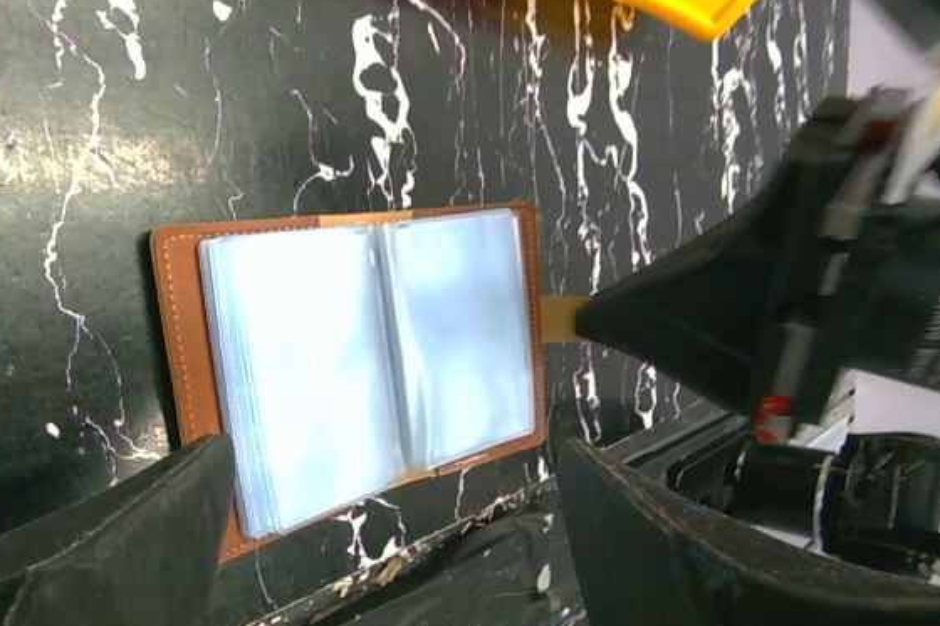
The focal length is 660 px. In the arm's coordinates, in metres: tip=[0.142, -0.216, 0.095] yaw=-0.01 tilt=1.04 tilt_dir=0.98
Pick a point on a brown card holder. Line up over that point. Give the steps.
Brown card holder: at (173, 244)
Going straight down, the gripper lands at: (236, 421)
Error right in the image ≈ -0.019 m
Error up in the image ≈ 0.052 m
Image right, in the arm's axes = (cos(yaw), sin(yaw)) = (cos(-0.01), sin(-0.01)) = (1.000, -0.010)
Image up, in the arm's axes = (-sin(yaw), cos(yaw)) = (0.010, 1.000)
Move = error right · image right + error up · image up = -0.019 · (1.000, -0.010) + 0.052 · (0.010, 1.000) = (-0.018, 0.052) m
Target = tip + move = (0.142, -0.216) + (-0.018, 0.052) = (0.124, -0.164) m
Length of the move = √((-0.018)² + 0.052²) = 0.055 m
Lined up before moving (within 0.02 m)? 0.055 ≥ 0.02, so no
